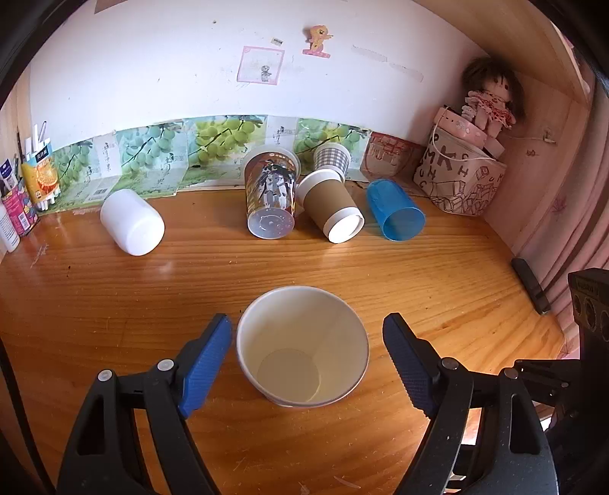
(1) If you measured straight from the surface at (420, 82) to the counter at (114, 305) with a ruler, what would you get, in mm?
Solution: 629 millimeters.
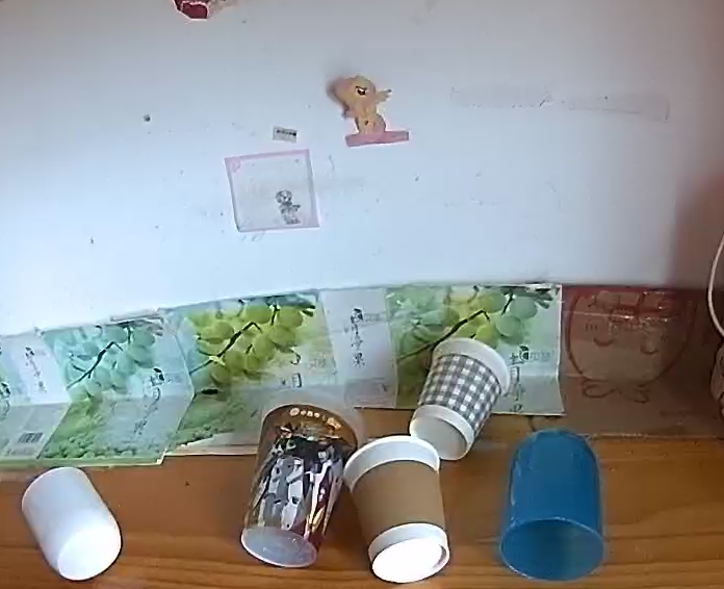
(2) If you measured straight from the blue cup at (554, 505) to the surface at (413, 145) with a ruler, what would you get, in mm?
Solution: 288 millimeters.
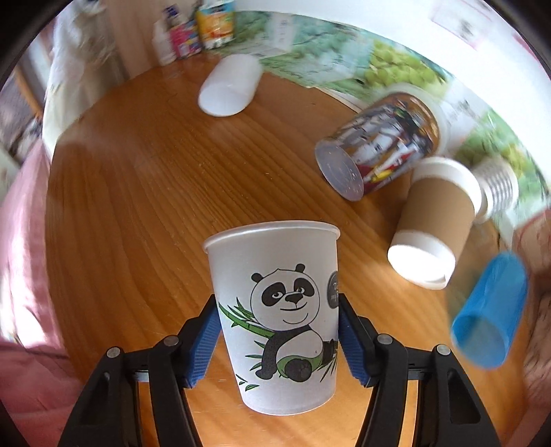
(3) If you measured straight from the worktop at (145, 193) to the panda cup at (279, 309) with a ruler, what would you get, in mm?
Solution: 180 millimeters.
